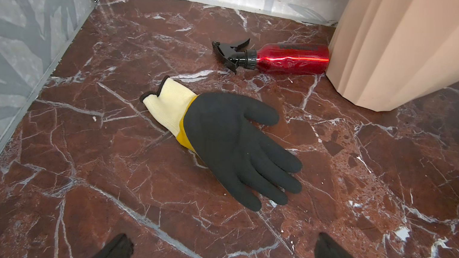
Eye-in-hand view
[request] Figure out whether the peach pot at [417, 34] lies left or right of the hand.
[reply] right
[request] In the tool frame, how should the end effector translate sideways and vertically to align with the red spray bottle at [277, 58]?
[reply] 91 mm right, 37 mm up
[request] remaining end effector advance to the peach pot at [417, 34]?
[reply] about 173 mm
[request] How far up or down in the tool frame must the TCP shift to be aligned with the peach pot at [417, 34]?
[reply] 75 mm up
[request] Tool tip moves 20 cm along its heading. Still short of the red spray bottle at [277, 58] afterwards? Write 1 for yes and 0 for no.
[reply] 1
